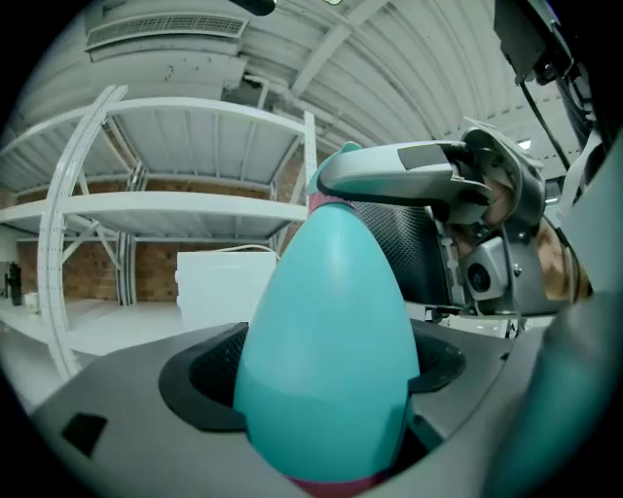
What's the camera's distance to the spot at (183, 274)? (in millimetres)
325

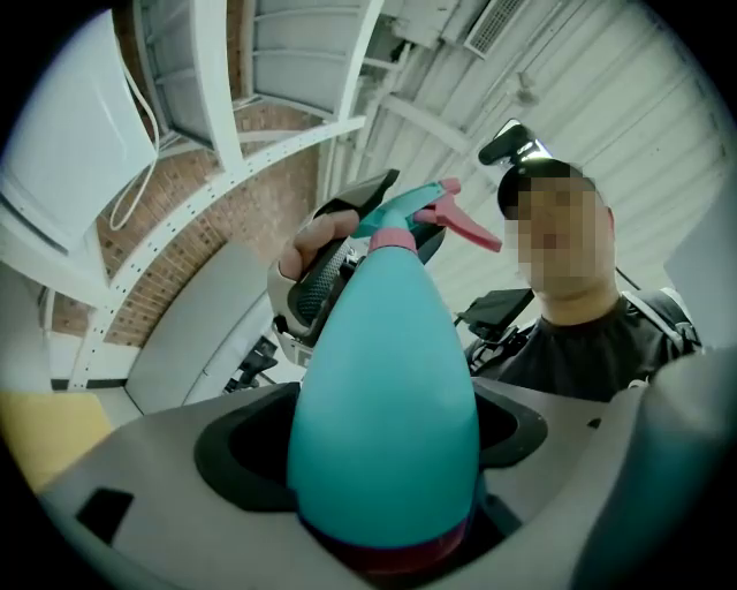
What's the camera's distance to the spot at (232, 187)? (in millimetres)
327

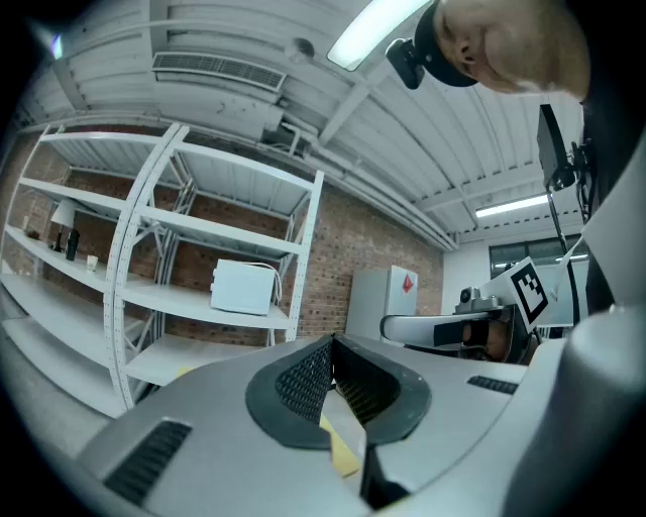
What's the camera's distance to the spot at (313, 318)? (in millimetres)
1576

